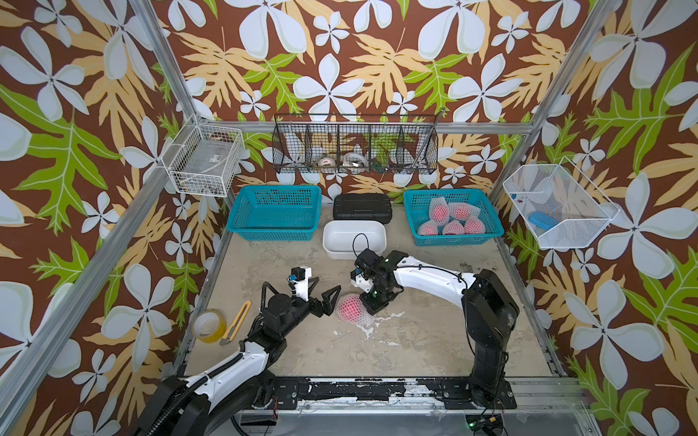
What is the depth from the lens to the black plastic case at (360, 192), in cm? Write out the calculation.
Actual size ~ 23.3 cm
Edge pixels: (335, 192), (386, 192)
Apparent size = 386 - 335 = 51 px
Focal length ~ 270 px
Distance from the camera = focal length * actual size / apparent size = 270 * 23.3 / 51 = 123.4 cm
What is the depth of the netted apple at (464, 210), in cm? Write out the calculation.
Actual size ~ 13.7 cm
Edge pixels: (447, 210), (481, 210)
Apparent size = 481 - 447 = 34 px
Distance from the camera = focal length * actual size / apparent size = 270 * 13.7 / 34 = 108.8 cm
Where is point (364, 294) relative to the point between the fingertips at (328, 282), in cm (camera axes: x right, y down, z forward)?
10.8, 3.1, -2.0
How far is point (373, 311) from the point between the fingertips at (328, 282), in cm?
15.9
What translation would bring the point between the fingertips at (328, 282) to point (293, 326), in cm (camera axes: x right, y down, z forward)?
-8.4, 9.4, -11.3
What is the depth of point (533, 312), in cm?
96.6
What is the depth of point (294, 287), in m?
0.706
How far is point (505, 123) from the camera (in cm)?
95.5
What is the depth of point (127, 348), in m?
0.655
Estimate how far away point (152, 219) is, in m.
0.744
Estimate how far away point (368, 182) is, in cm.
116.7
